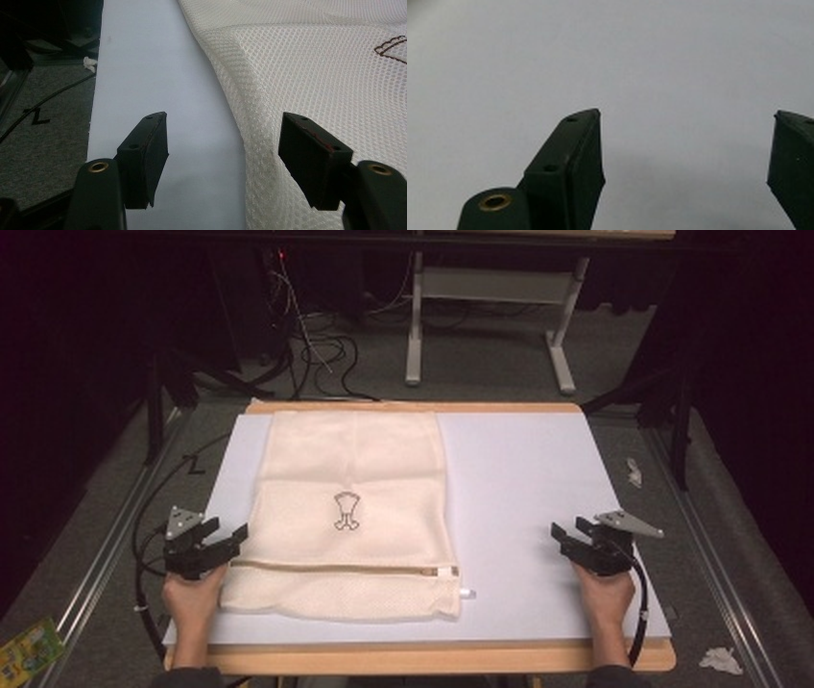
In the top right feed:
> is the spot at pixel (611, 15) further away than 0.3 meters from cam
nope
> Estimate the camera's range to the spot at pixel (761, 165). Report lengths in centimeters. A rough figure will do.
13 centimeters
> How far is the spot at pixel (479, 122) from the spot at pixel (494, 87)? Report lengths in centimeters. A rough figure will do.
2 centimeters
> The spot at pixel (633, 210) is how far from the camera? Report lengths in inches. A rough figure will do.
5 inches
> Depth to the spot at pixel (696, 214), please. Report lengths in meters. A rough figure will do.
0.12 meters
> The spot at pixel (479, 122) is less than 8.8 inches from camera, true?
yep
